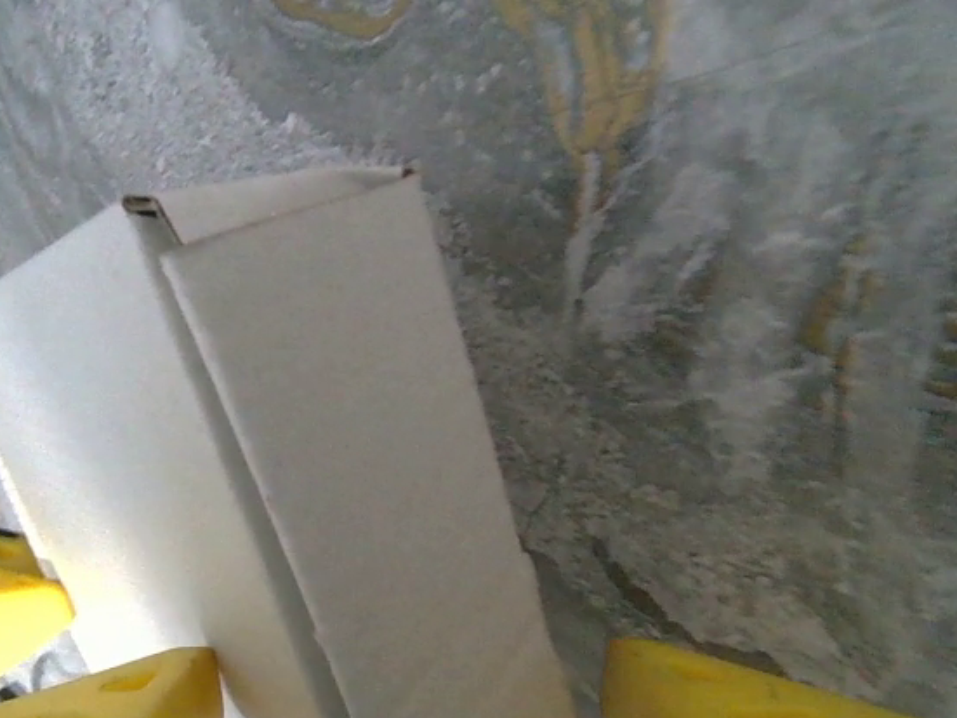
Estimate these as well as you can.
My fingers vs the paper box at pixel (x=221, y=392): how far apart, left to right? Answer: 1.9 cm to the left
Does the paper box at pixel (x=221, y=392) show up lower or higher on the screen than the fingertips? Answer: higher
